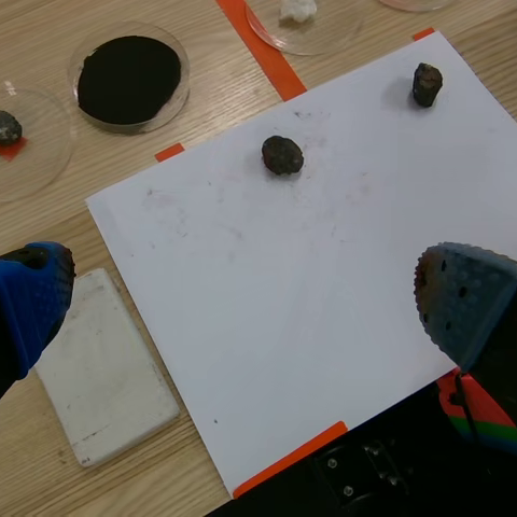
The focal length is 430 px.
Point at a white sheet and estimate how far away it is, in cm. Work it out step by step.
Location: (293, 281)
Edges: (279, 105), (419, 388)
Apparent size = sqrt((419 - 279)^2 + (388 - 105)^2) = 316 px
Real size ≈ 21.0 cm
Distance from the camera = focal length * real size / apparent size = 430 * 21.0 / 316 = 28.6 cm
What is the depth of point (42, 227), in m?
0.281
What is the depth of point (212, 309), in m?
0.264
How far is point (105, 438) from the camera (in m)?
0.233
